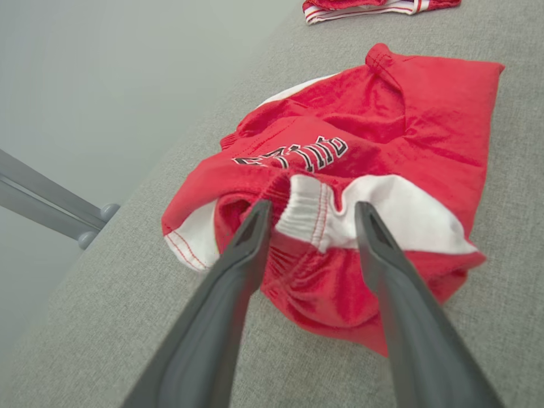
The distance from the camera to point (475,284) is 137 mm.
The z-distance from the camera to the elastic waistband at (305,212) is 106 mm.
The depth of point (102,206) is 628 mm.
